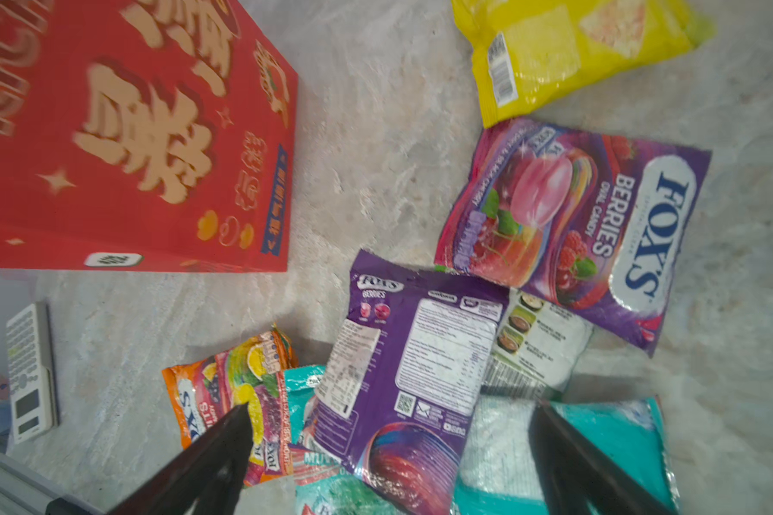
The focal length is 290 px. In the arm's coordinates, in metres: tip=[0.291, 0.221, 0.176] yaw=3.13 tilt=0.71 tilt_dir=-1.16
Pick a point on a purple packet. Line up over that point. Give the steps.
Purple packet: pixel (398, 390)
Going straight down, the gripper lands at: (443, 361)
Error right in the picture ≈ -0.030 m
Error up in the picture ≈ -0.017 m
Picture right, in the arm's axes = (cos(yaw), sin(yaw)) = (cos(3.13), sin(3.13)) = (-1.000, 0.012)
Picture up, in the arm's axes = (-sin(yaw), cos(yaw)) = (-0.012, -1.000)
Move = error right · picture right + error up · picture up = -0.030 · (-1.000, 0.012) + (-0.017) · (-0.012, -1.000) = (0.030, 0.017) m
New position = tip + move = (0.291, 0.221) + (0.030, 0.017) = (0.321, 0.238) m
Distance to move = √(0.030² + 0.017²) = 0.034 m
Lined up before moving (within 0.02 m)? 0.034 ≥ 0.02, so no
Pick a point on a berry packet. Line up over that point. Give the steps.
Berry packet: pixel (567, 221)
Going straight down, the gripper lands at: (443, 361)
Error right in the picture ≈ 0.085 m
Error up in the picture ≈ 0.087 m
Picture right, in the arm's axes = (cos(yaw), sin(yaw)) = (cos(3.13), sin(3.13)) = (-1.000, 0.012)
Picture up, in the arm's axes = (-sin(yaw), cos(yaw)) = (-0.012, -1.000)
Move = error right · picture right + error up · picture up = 0.085 · (-1.000, 0.012) + 0.087 · (-0.012, -1.000) = (-0.086, -0.086) m
New position = tip + move = (0.291, 0.221) + (-0.086, -0.086) = (0.205, 0.135) m
Distance to move = √((-0.086)² + (-0.086)²) = 0.122 m
Lined up before moving (within 0.02 m)? 0.122 ≥ 0.02, so no
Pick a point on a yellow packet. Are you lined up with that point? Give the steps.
Yellow packet: pixel (548, 45)
Going straight down, the gripper lands at: (443, 361)
Error right in the picture ≈ 0.082 m
Error up in the picture ≈ 0.207 m
Picture right, in the arm's axes = (cos(yaw), sin(yaw)) = (cos(3.13), sin(3.13)) = (-1.000, 0.012)
Picture up, in the arm's axes = (-sin(yaw), cos(yaw)) = (-0.012, -1.000)
Move = error right · picture right + error up · picture up = 0.082 · (-1.000, 0.012) + 0.207 · (-0.012, -1.000) = (-0.084, -0.206) m
New position = tip + move = (0.291, 0.221) + (-0.084, -0.206) = (0.207, 0.015) m
Distance to move = √((-0.084)² + (-0.206)²) = 0.222 m
Lined up (within 0.02 m)? 0.222 ≥ 0.02, so no
